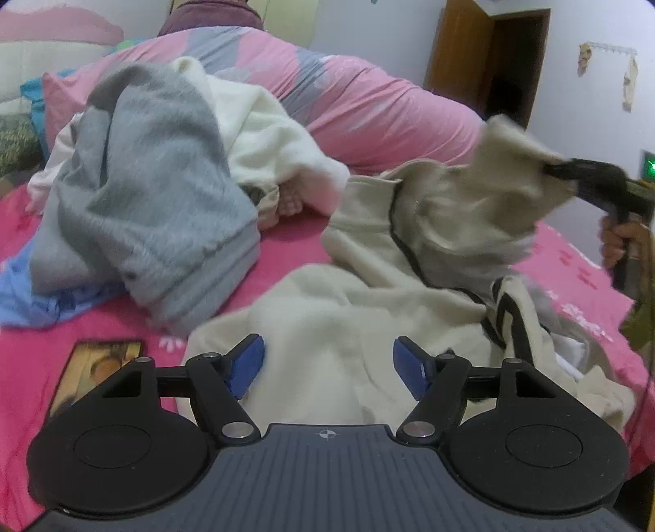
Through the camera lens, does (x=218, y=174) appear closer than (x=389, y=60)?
Yes

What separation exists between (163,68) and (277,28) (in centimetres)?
201.7

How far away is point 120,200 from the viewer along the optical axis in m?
0.23

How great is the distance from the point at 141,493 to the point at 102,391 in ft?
0.15

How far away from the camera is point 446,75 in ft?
7.00

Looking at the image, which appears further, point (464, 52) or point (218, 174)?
point (464, 52)

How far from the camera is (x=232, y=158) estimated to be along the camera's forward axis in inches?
15.14

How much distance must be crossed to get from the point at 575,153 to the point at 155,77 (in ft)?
7.08

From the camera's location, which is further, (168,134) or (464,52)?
(464,52)

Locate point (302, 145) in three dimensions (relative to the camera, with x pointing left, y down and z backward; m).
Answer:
(0.042, -0.173, -0.415)

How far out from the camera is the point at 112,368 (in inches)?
7.12

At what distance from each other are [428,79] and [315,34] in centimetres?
103.4

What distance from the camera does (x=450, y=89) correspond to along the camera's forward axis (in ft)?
7.34

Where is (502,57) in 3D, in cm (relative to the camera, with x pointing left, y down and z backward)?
(-161.0, -196.8, -202.1)

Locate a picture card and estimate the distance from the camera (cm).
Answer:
(98,368), 17.5 cm

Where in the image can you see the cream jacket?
(368, 327)

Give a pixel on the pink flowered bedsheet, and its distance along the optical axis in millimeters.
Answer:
[286,237], 448 millimeters

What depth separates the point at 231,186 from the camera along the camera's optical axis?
0.34m

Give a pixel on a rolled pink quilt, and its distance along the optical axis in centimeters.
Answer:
(368, 110), 68.2 centimeters

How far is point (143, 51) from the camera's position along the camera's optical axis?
442 mm

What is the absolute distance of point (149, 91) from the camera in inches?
10.81
